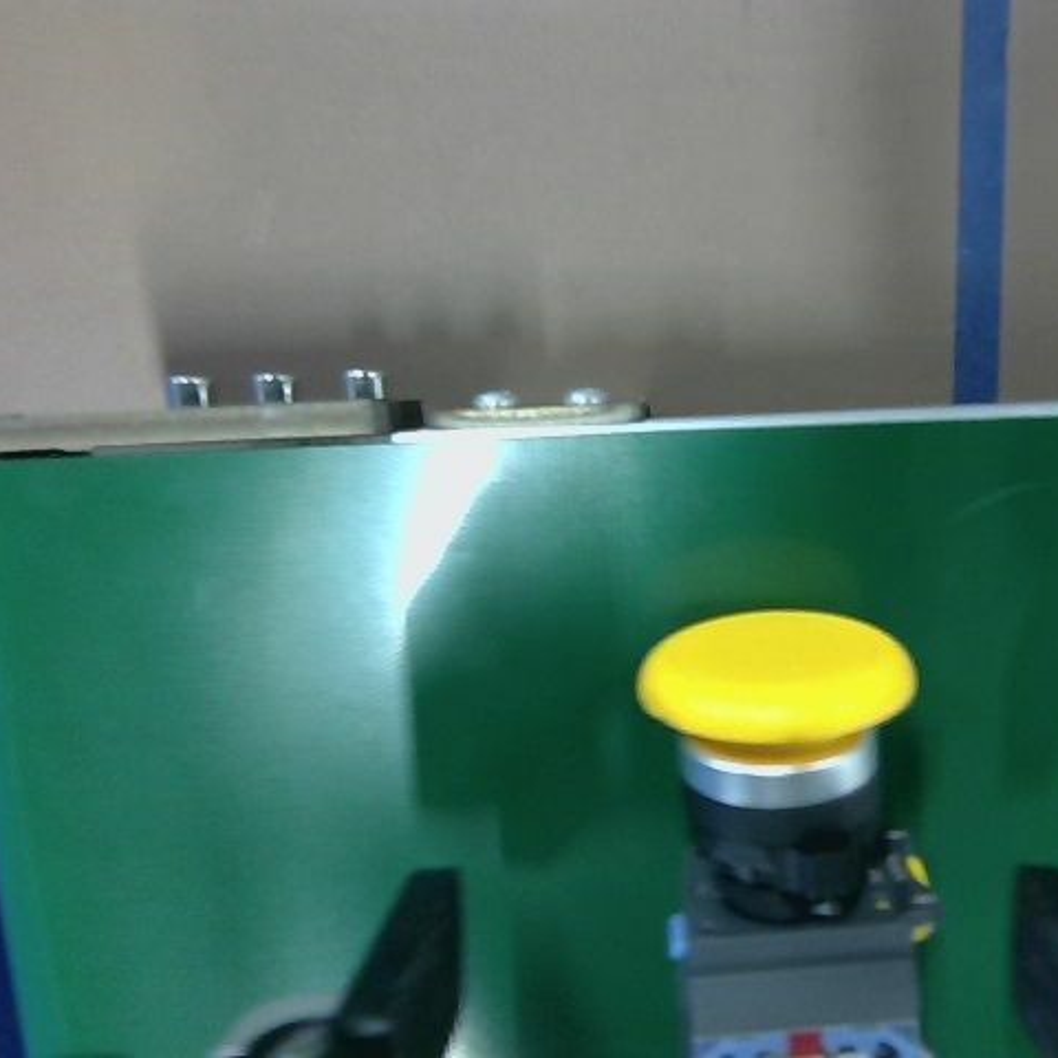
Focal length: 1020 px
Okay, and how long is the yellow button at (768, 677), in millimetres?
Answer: 43 mm
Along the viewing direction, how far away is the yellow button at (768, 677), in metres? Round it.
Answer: 0.15 m
